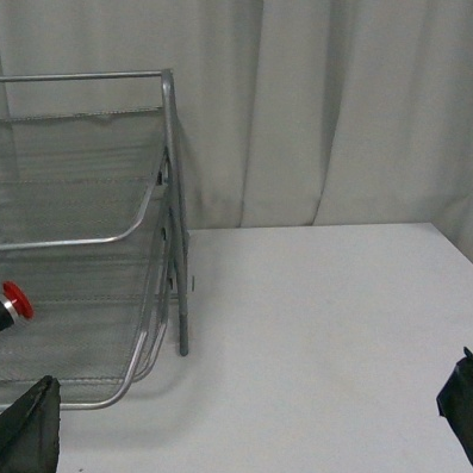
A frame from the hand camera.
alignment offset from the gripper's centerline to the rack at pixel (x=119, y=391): left: 6.0 cm, then down: 15.9 cm
